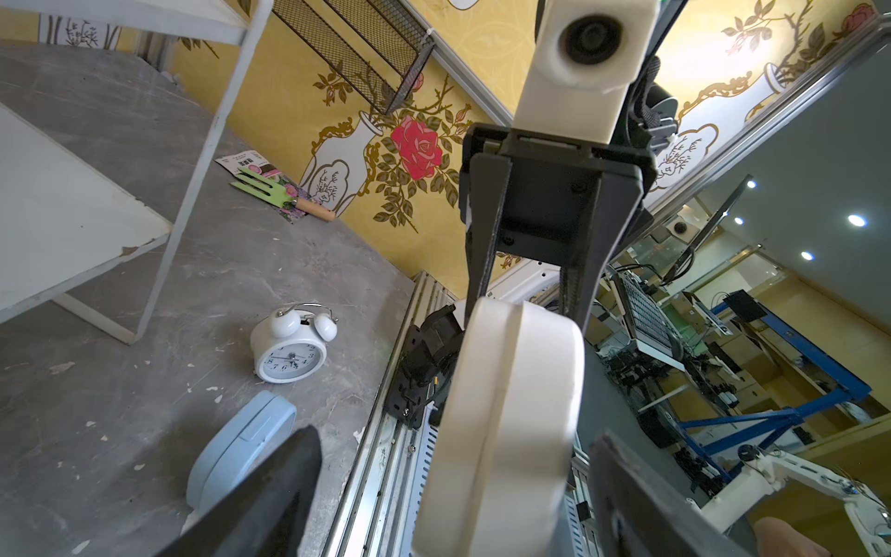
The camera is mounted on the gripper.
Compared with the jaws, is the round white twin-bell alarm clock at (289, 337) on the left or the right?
Left.
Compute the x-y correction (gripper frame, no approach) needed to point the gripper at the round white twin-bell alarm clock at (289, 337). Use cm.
Left by 18.6 cm, then down by 14.3 cm.
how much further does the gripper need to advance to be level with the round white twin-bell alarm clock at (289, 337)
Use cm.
Approx. 22.9 cm.
